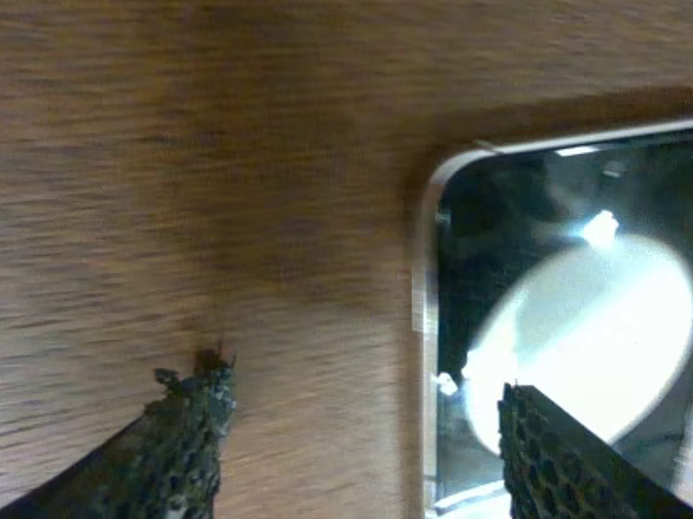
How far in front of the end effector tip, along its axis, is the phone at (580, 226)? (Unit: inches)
Approximately 0.7in.
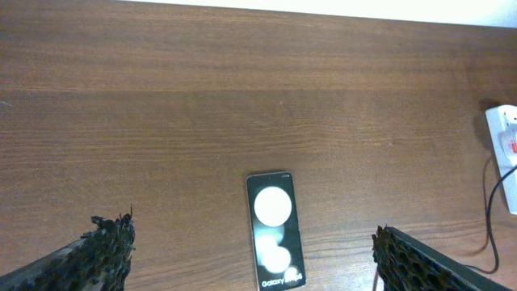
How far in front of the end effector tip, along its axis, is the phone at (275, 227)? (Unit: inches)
Approximately 8.6in.
